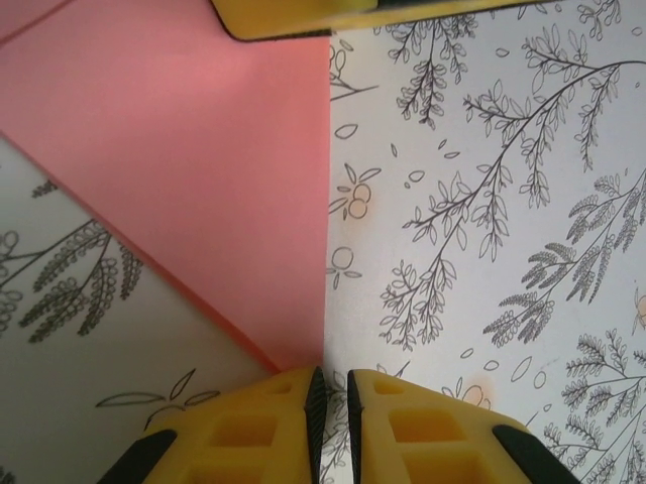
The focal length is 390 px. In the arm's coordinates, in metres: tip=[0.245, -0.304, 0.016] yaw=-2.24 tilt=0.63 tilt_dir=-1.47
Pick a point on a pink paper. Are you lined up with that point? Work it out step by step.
Pink paper: pixel (185, 131)
Where the gripper would land, going straight down: (328, 382)
Error right in the picture ≈ -0.032 m
Error up in the picture ≈ 0.057 m
Picture right, in the arm's axes = (cos(yaw), sin(yaw)) = (cos(-2.24), sin(-2.24)) = (-0.620, -0.784)
Picture up, in the arm's axes = (-sin(yaw), cos(yaw)) = (0.784, -0.620)
Move = error right × picture right + error up × picture up = -0.032 × (-0.620, -0.784) + 0.057 × (0.784, -0.620) = (0.065, -0.010) m
Target = tip + move = (0.245, -0.304) + (0.065, -0.010) = (0.310, -0.314) m
Distance to move = √(0.065² + (-0.010)²) = 0.066 m
Lined up (within 0.02 m)? 0.066 ≥ 0.02, so no
